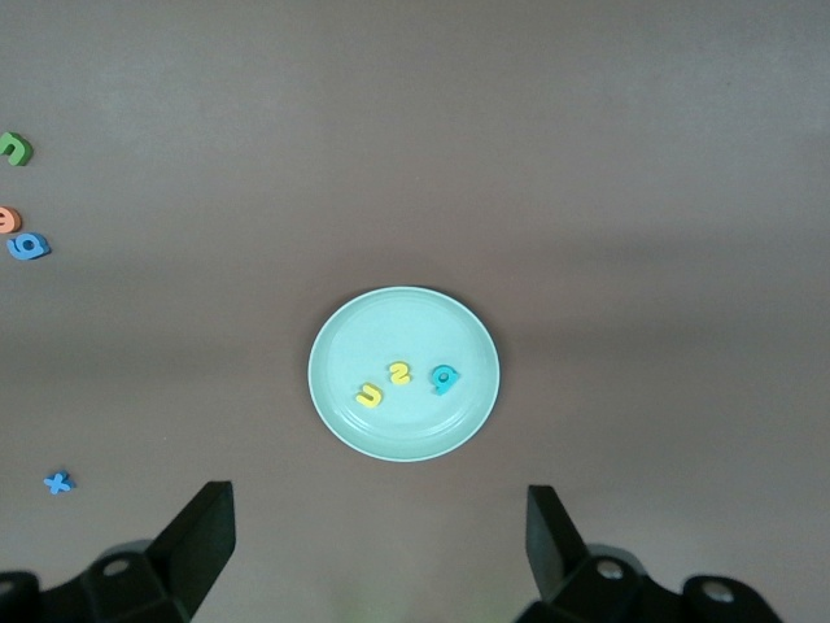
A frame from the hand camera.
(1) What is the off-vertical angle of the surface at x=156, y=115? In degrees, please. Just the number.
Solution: 90
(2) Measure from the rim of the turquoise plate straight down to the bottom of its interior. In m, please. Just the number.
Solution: 0.019
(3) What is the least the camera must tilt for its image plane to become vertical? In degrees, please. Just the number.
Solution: 73
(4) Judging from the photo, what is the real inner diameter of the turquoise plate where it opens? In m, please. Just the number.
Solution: 0.187
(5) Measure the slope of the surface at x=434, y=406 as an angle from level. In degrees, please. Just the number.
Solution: 5
